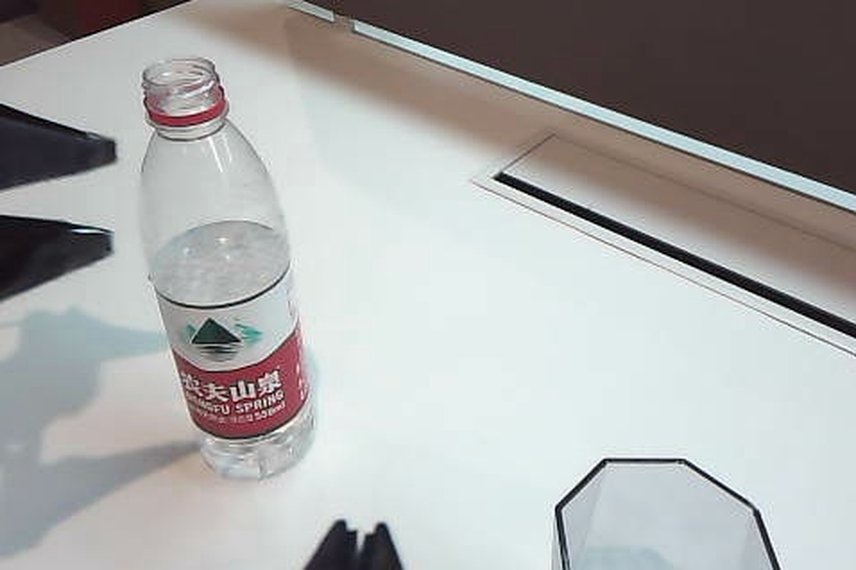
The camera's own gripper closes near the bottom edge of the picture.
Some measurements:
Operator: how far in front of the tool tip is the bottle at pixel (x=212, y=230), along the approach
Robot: 227 mm.
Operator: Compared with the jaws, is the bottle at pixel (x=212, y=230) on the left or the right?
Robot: Left.
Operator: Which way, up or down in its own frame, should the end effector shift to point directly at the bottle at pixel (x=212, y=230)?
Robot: Down.
